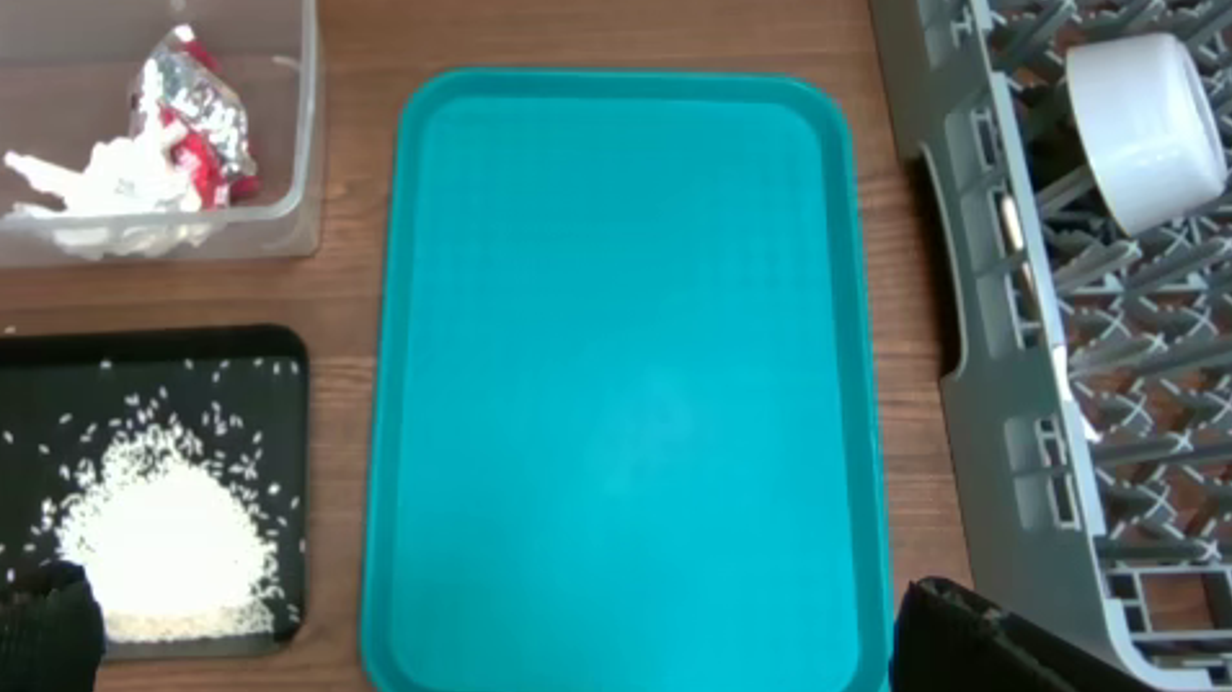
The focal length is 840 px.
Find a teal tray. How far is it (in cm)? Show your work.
Position in the image: (631, 571)
Endpoints: (377, 392), (873, 409)
Span in the image = √((873 − 377)² + (409 − 392)²) = 496 px
Physical span ≈ 30.5 cm
Depth = focal length × physical span / span in the image = 840 × 30.5 / 496 = 51.7 cm
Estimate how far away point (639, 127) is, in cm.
58.0
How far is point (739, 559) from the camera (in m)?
0.499
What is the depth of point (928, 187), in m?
0.568
